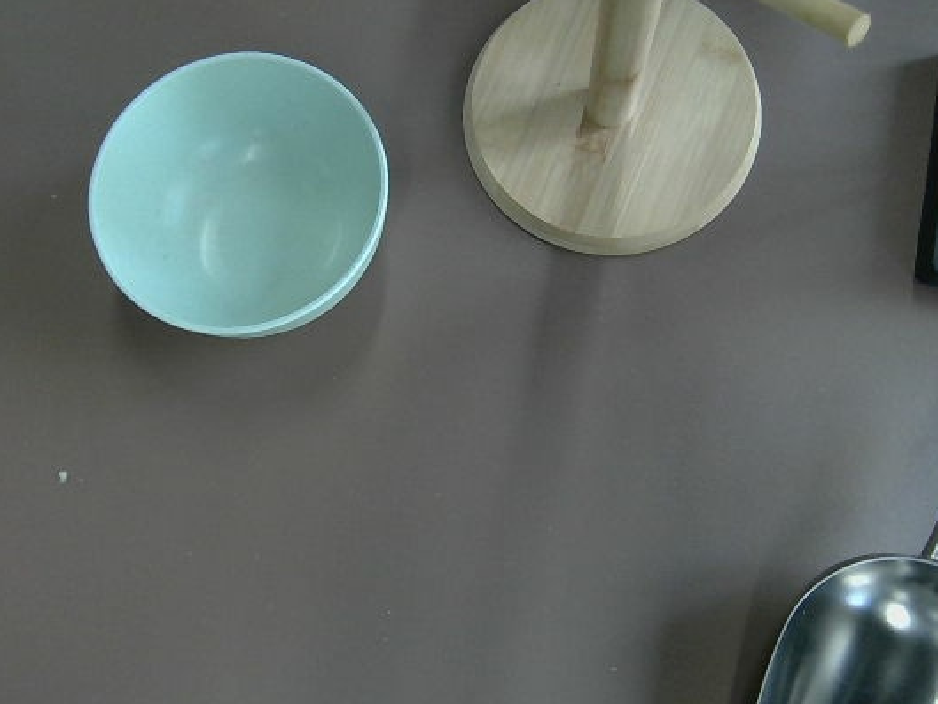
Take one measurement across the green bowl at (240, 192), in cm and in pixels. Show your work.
True size ≈ 13.3 cm
Edges: (89, 185), (386, 203)
Size in pixels = √((386 - 89)² + (203 - 185)²) = 298 px
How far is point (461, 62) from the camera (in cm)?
43.3
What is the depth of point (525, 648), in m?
0.37
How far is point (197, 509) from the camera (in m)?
0.39
